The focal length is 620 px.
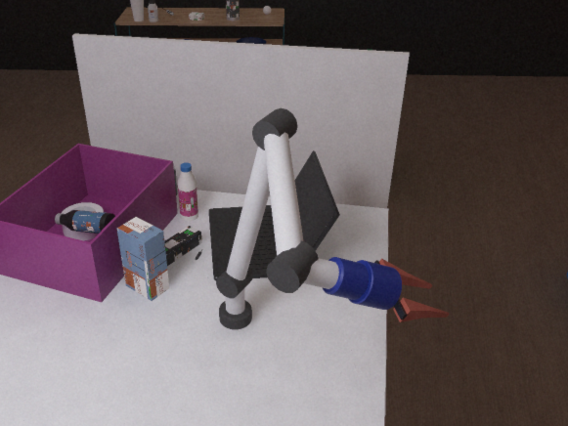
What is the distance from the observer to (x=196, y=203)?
1.690m

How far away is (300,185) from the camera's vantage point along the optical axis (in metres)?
1.680

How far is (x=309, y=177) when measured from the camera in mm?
1645

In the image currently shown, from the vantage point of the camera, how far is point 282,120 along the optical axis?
1.052 m

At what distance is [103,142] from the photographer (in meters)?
2.094

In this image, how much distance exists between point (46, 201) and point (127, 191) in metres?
0.230

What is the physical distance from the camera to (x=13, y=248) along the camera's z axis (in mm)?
1420

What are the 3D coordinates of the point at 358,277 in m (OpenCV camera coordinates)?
(0.114, 0.100, 0.954)

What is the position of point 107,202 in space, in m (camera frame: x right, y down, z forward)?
(-0.515, -0.030, 1.769)

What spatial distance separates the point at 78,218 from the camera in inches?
60.14

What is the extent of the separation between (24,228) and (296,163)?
3.069ft

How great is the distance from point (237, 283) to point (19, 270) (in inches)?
22.43

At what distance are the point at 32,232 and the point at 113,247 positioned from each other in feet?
0.606

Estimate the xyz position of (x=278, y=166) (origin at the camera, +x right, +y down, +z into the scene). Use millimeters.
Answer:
(-10, -76, 1005)

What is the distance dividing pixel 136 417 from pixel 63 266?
0.425 m

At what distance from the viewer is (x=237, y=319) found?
134.1 centimetres

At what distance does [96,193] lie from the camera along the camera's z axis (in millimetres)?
1790
